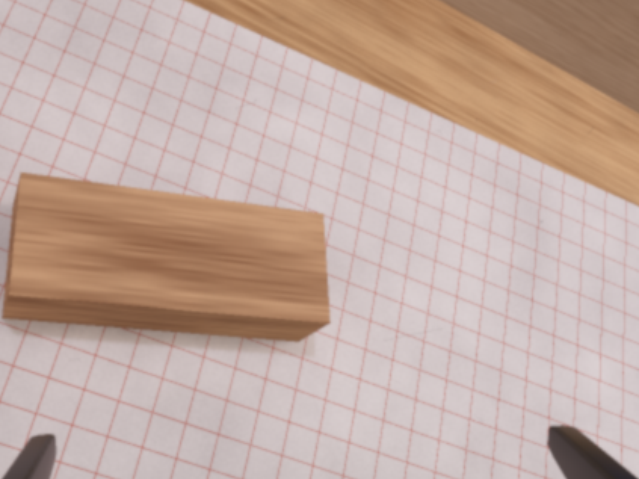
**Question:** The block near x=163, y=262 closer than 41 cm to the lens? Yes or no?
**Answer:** Yes.

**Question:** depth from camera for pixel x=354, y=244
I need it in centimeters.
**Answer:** 27.1 cm.

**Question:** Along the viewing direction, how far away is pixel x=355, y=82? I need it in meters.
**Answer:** 0.298 m.

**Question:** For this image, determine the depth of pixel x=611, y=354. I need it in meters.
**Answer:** 0.303 m.

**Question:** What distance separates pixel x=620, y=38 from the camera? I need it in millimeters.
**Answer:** 1964 mm.

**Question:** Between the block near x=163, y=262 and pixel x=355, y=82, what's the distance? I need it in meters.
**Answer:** 0.120 m.

